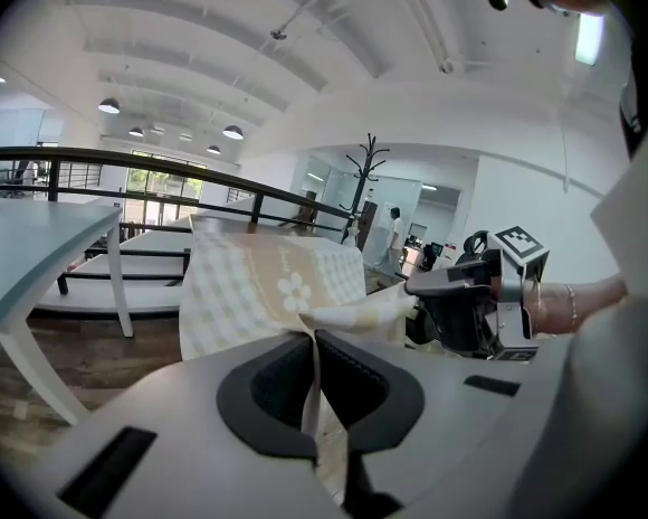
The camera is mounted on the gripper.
Looking through the camera, the spot at (458, 211) is about 2.84 metres away.
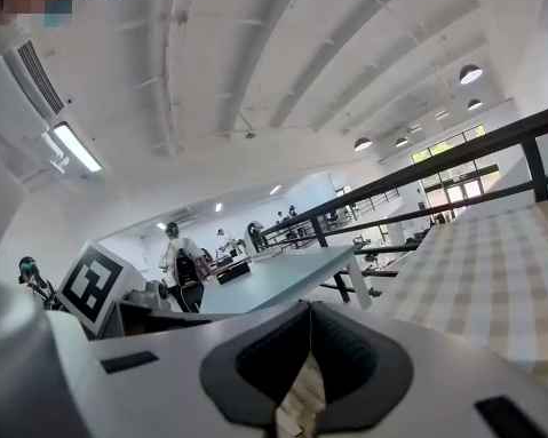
Looking through the camera, the spot at (420, 102) is about 3.44 metres away.
